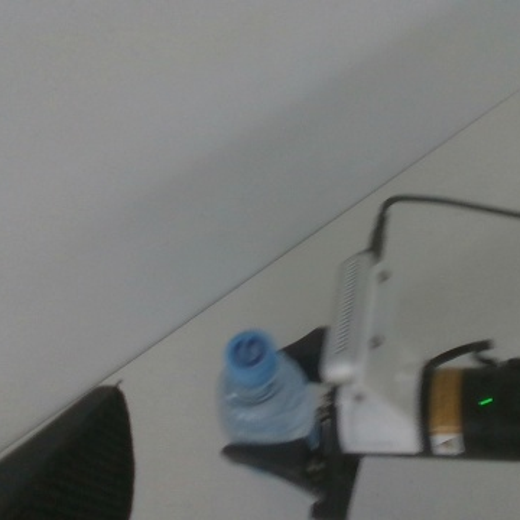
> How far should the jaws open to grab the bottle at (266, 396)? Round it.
About 6 cm across.
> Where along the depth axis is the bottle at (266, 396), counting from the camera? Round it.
I'd say 41 cm.
